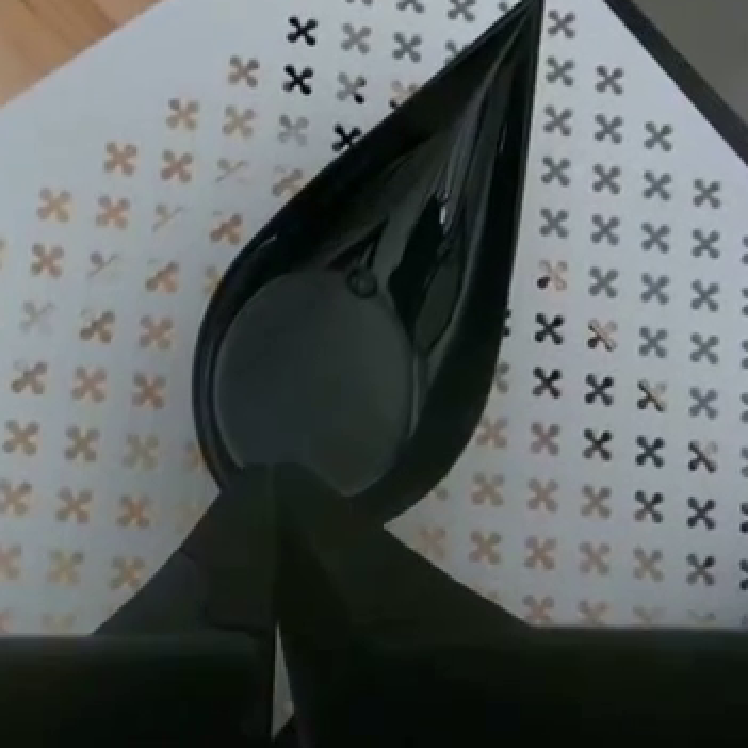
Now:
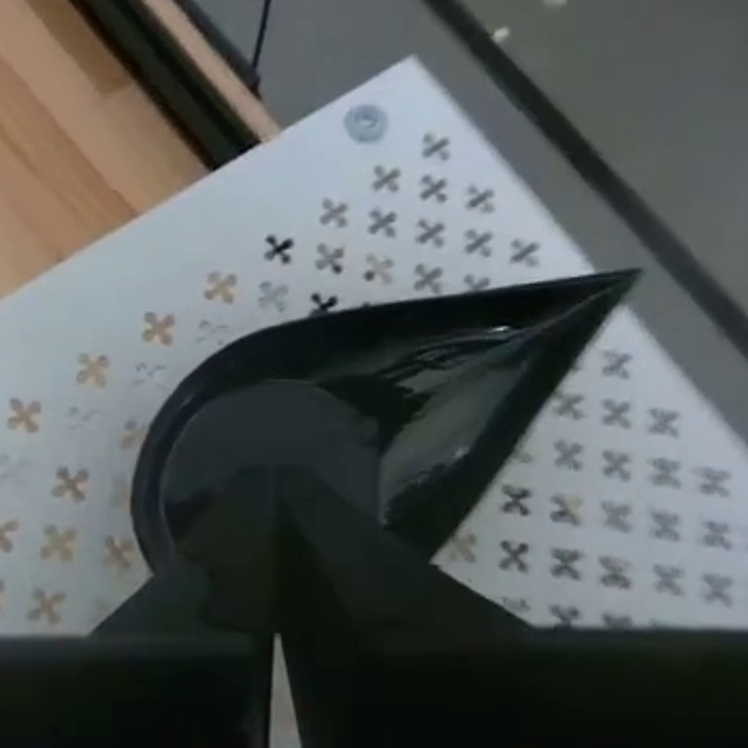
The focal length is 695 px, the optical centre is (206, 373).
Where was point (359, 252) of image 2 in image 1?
[386, 30]
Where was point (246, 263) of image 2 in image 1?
[268, 46]
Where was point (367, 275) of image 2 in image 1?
[395, 55]
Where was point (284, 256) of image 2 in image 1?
[308, 38]
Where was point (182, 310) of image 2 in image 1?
[205, 95]
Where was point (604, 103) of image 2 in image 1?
out of view
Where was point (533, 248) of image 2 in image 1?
[571, 18]
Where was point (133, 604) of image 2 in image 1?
on the gripper
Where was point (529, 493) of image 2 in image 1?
[565, 267]
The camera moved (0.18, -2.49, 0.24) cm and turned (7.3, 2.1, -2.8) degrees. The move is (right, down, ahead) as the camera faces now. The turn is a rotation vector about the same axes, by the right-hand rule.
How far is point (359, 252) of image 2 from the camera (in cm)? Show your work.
Same point in image 1: (386, 30)
Lens distortion: small
With the camera's turn undone = (386, 30) rotated by (-7.3, -2.1, 2.8) degrees = (364, 144)
Shift in y = 144 − 252 = -108 px
Pixels from centre = 144 − 373 = -229 px
Depth = (focal length × move down − pixels from centre × move ahead) / shift = (695 × (-2.49) − (-229) × 0.24) / (-108) = (-1730.55 − (-54.96)) / (-108) = -1675.59 / (-108) = 15.5 cm
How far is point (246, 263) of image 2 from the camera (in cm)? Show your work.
Same point in image 1: (268, 46)
Lens distortion: small
With the camera's turn undone = (268, 46) rotated by (-7.3, -2.1, 2.8) degrees = (253, 152)
Shift in y = 152 − 263 = -111 px
Pixels from centre = 152 − 373 = -221 px
Depth = (focal length × move down − pixels from centre × move ahead) / shift = (695 × (-2.49) − (-221) × 0.24) / (-111) = (-1730.55 − (-53.04)) / (-111) = -1677.51 / (-111) = 15.1 cm
